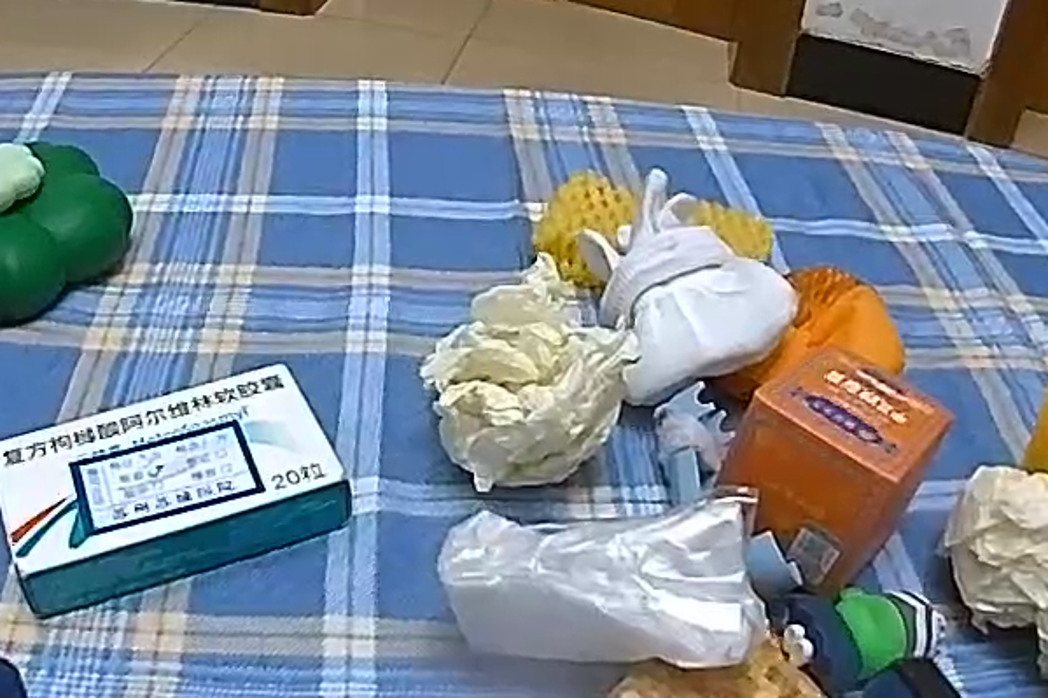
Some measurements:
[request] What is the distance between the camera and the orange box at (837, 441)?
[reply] 25 centimetres
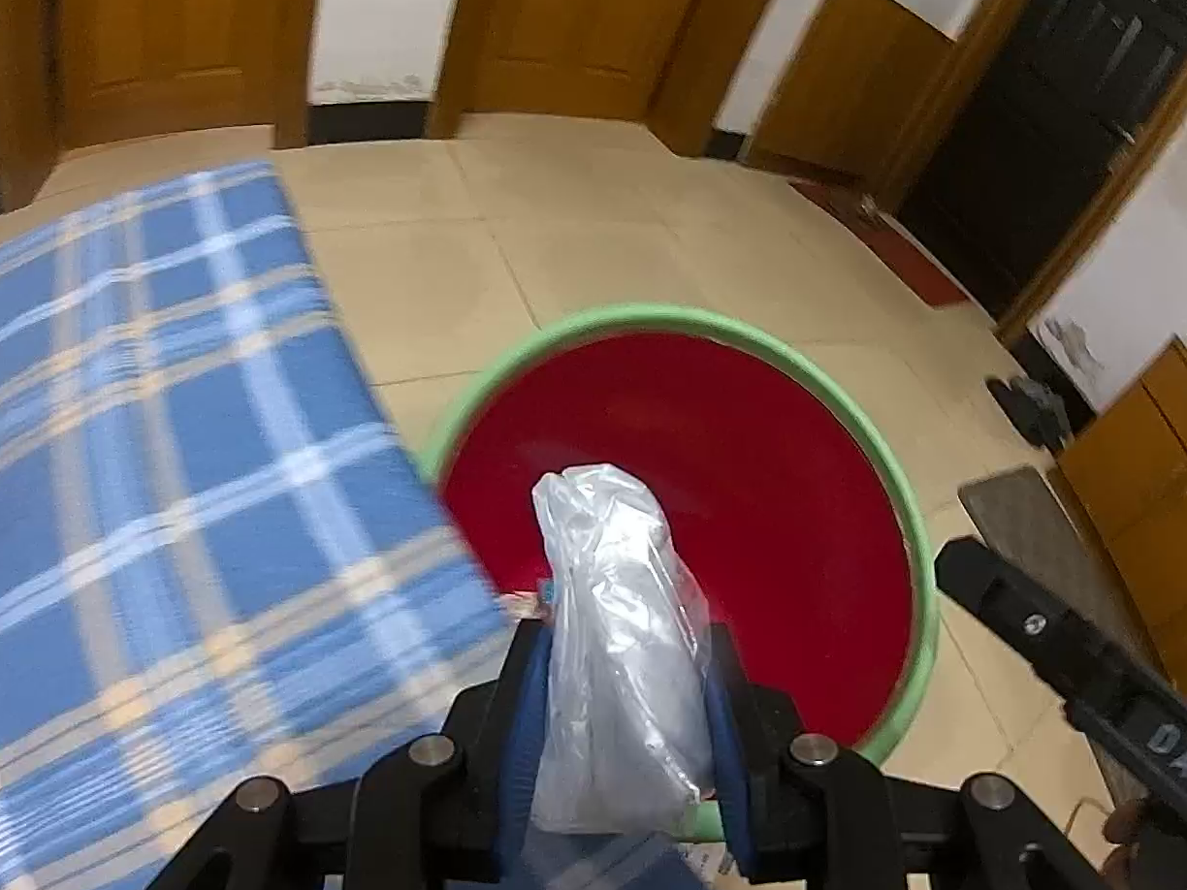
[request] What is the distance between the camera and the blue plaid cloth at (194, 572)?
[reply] 14 centimetres
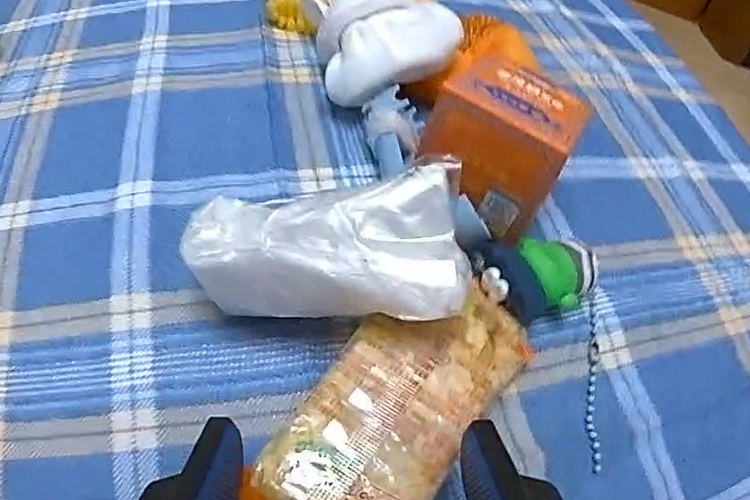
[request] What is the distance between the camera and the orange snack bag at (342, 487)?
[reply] 12 centimetres
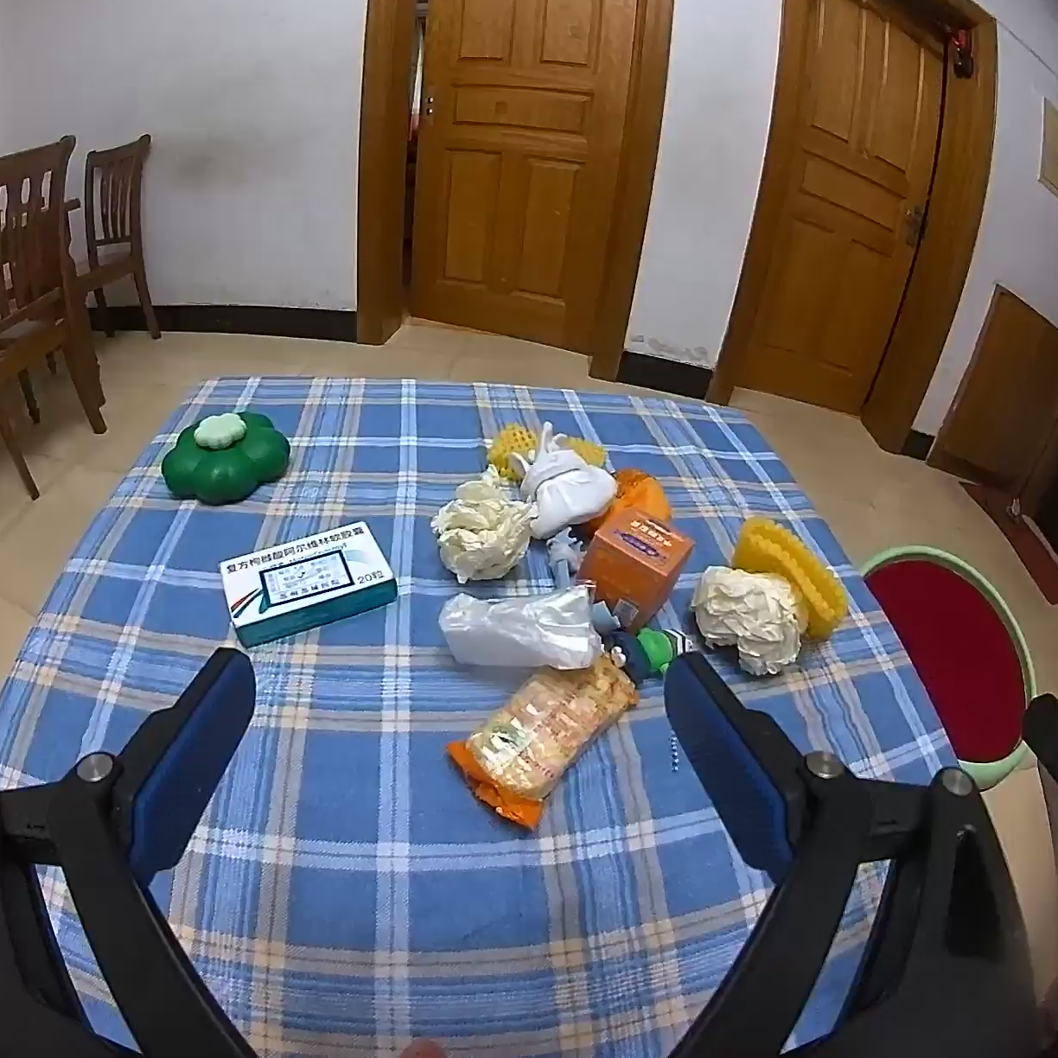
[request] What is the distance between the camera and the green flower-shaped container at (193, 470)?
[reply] 33 centimetres
